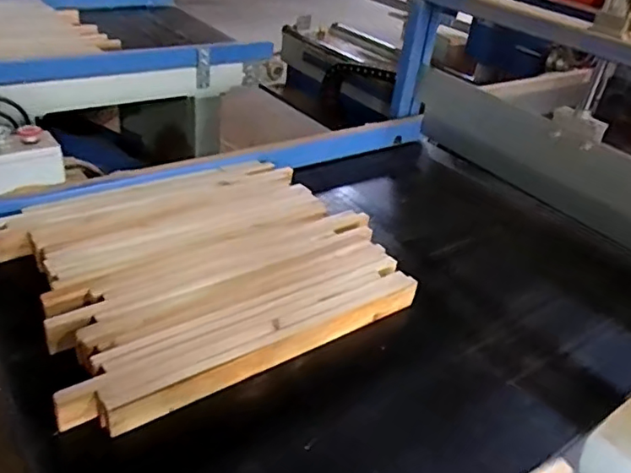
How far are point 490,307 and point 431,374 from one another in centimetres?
21.3

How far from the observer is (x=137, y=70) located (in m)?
1.778

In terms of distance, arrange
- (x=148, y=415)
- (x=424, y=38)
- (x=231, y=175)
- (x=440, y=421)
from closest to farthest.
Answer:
(x=148, y=415) < (x=440, y=421) < (x=231, y=175) < (x=424, y=38)

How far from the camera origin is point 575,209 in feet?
3.850

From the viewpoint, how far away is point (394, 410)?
757mm

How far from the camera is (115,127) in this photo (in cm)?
253.9

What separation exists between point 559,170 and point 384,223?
38.4 cm

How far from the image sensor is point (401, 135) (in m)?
1.484

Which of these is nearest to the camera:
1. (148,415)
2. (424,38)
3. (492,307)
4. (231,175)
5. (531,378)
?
(148,415)

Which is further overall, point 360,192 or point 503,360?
point 360,192

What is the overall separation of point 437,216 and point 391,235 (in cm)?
15.4

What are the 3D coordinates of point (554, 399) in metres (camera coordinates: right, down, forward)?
(0.337, 0.230, 0.795)

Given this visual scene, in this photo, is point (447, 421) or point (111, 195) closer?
point (447, 421)

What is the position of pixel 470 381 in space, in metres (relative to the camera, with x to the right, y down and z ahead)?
(0.225, 0.210, 0.818)

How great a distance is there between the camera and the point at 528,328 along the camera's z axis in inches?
36.74

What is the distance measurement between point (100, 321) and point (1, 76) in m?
1.115

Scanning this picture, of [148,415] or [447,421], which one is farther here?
[447,421]

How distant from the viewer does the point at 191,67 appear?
1855 millimetres

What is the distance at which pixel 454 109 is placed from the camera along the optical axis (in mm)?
1493

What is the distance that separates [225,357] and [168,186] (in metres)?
0.460

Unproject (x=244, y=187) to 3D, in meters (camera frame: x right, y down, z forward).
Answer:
(-0.140, -0.097, 1.106)

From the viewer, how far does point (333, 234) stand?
1005 millimetres

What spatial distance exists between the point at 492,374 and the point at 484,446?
0.143 meters
